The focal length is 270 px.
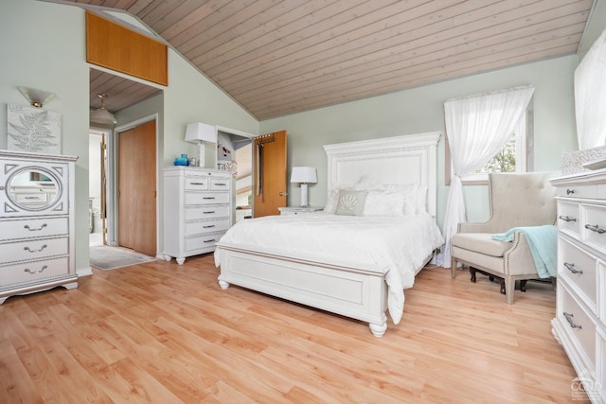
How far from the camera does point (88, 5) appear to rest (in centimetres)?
322

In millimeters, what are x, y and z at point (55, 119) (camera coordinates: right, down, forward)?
(-2667, -887, 2943)

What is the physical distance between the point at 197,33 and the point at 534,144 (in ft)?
14.5

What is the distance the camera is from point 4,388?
52.2 inches

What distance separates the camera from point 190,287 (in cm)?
277

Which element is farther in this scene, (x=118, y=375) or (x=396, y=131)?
(x=396, y=131)

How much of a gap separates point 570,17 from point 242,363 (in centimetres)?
392

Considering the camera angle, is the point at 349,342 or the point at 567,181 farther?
the point at 349,342

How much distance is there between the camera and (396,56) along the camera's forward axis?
10.8 ft

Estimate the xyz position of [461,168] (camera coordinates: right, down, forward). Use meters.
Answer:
(1.98, -0.41, 3.41)

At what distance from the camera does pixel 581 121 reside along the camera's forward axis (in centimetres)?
251

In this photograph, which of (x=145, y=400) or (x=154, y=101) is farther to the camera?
(x=154, y=101)

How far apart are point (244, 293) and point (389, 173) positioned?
2585mm

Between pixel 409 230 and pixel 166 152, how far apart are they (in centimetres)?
345

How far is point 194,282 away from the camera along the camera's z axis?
292 cm

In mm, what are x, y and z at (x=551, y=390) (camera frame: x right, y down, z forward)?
(1162, 881, 1277)

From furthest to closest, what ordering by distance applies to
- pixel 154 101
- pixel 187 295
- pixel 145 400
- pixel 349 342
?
pixel 154 101, pixel 187 295, pixel 349 342, pixel 145 400

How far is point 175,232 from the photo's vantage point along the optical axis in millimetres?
3754

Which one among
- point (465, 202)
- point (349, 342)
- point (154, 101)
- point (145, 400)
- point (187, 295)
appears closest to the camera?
point (145, 400)

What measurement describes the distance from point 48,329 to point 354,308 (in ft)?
6.99

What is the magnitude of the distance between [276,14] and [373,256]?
3005 mm

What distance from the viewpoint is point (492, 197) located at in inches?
119

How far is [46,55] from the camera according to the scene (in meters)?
2.93
